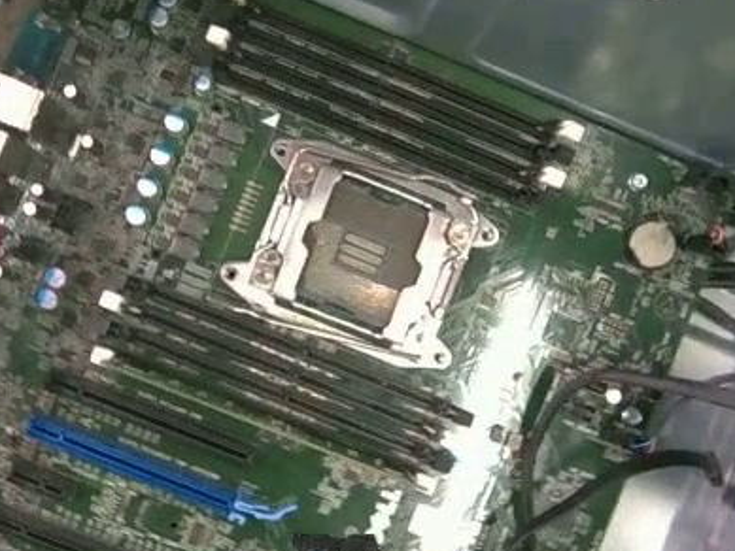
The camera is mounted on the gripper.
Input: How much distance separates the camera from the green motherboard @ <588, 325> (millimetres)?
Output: 330 millimetres
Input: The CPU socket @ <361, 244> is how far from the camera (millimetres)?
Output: 316 millimetres
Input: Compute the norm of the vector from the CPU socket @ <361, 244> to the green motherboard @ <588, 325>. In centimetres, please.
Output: 10.4 centimetres
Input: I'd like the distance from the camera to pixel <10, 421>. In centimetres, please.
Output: 29.8 centimetres
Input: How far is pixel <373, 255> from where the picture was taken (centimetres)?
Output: 31.6 centimetres
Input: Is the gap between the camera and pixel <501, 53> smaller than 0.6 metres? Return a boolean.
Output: true
